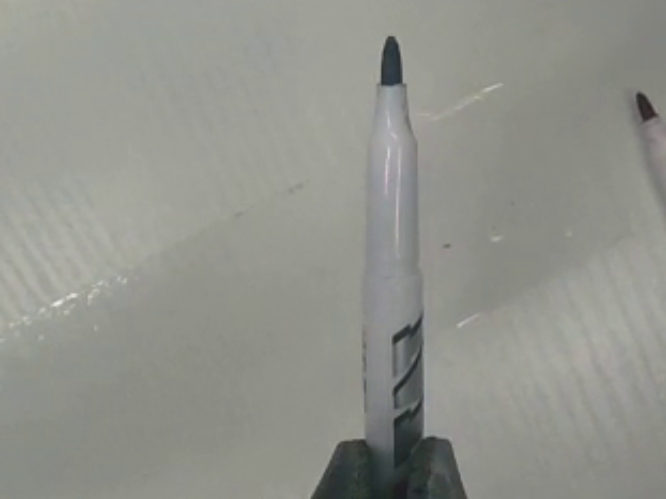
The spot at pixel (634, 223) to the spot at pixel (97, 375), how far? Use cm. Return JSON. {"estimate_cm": 13.5}
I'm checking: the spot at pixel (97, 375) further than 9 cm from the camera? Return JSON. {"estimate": true}
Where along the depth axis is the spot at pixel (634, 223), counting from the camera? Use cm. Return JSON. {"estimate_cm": 20.1}
